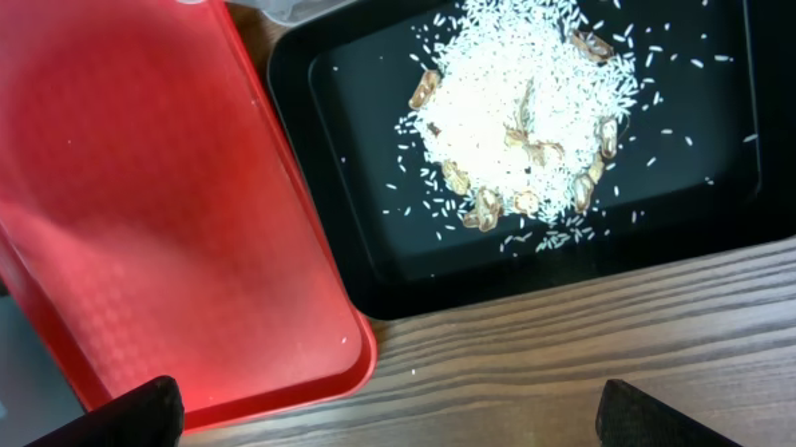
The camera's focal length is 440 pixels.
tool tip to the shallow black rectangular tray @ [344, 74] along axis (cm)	22.6
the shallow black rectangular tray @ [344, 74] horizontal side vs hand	left
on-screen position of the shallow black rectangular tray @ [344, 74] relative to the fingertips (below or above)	above
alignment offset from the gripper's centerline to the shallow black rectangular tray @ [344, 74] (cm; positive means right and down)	-3.0, -5.2
